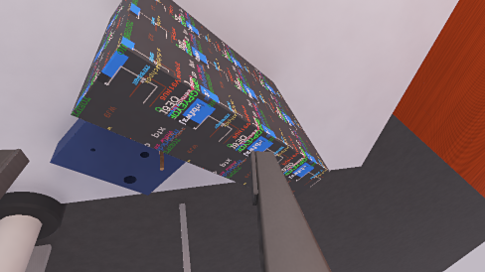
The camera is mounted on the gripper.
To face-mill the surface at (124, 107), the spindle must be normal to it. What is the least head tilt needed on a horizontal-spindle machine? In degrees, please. 90 degrees
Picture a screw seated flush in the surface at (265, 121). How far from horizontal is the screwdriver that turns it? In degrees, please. 0 degrees
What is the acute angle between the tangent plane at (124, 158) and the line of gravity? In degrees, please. 90 degrees
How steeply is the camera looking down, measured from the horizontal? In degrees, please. 44 degrees
